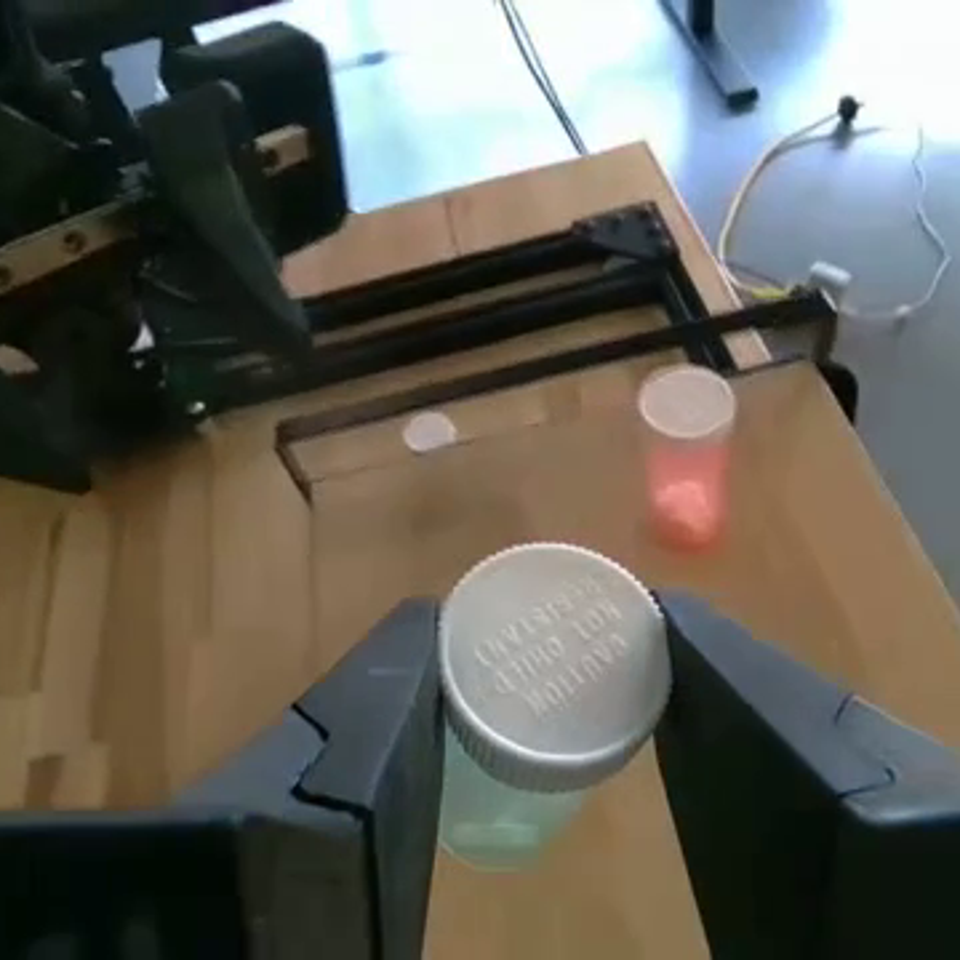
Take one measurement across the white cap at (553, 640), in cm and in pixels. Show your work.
Actual span ≈ 2.7 cm
Edges: (553, 545), (553, 790)
Apparent span = 790 - 545 = 245 px
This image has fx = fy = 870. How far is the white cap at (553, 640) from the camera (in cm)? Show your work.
Distance = focal length · actual span / apparent span = 870 · 2.7 / 245 = 9.6 cm
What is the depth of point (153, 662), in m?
0.475
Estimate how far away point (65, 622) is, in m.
0.502
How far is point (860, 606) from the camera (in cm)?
26.5
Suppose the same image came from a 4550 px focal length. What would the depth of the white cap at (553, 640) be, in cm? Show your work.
Distance = focal length · actual span / apparent span = 4550 · 2.7 / 245 = 50.1 cm
